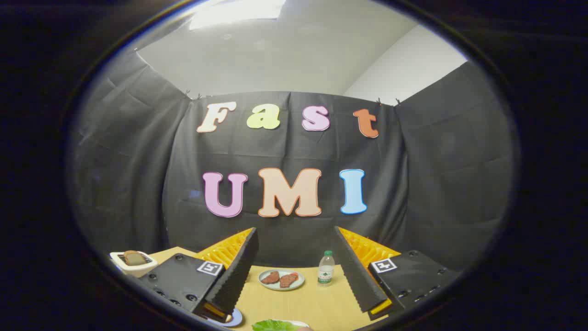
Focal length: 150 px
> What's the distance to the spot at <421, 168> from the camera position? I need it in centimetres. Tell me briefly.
Depth: 71.5 cm.
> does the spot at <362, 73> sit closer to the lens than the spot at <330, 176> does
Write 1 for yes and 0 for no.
0
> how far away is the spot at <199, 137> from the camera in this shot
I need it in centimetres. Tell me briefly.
Roughly 83.3 cm.
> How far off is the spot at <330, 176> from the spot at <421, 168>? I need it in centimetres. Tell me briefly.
I'd say 61.4 cm.
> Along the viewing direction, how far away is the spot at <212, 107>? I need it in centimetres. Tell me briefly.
It's 89.5 cm away.
